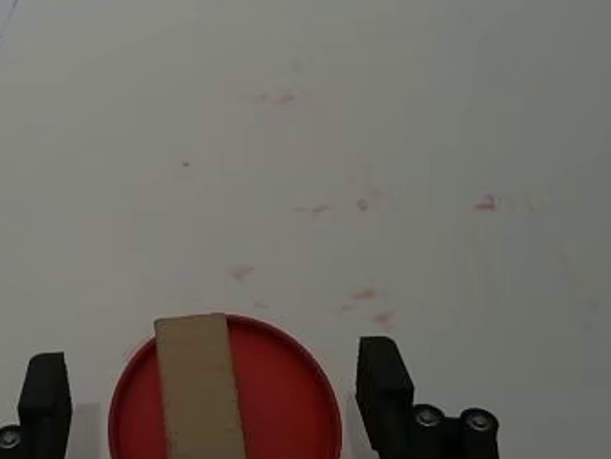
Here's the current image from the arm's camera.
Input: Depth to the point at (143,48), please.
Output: 270 millimetres
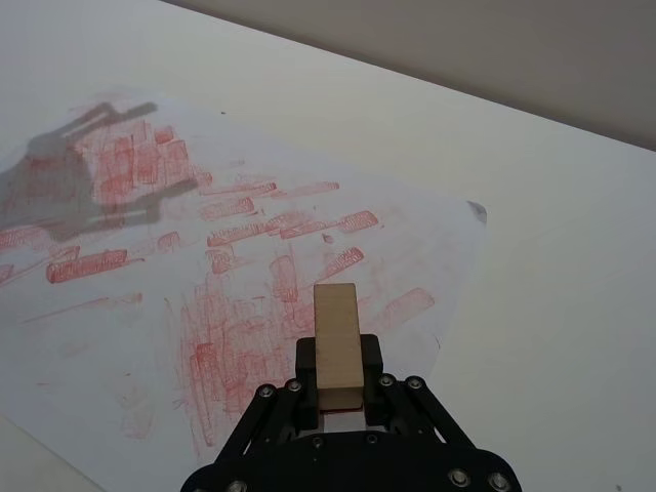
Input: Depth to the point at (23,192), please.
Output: 246 millimetres
